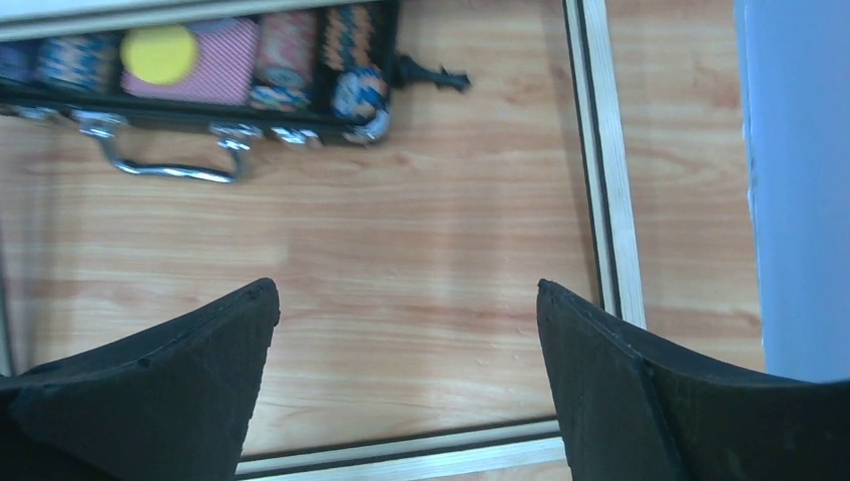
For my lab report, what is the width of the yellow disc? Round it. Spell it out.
Five centimetres.
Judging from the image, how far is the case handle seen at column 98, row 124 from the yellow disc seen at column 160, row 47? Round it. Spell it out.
Seven centimetres.
